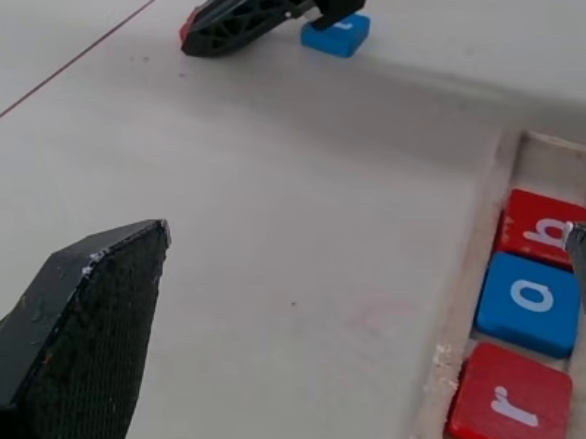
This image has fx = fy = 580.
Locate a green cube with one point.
I can't spot any green cube.
Point [112, 188] and the blue block @ [333, 34]: which of them is farther from the lens? Answer in a sentence.
Of point [112, 188] and the blue block @ [333, 34], the more remote from the camera is the blue block @ [333, 34].
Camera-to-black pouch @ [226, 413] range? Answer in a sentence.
I don't see a black pouch.
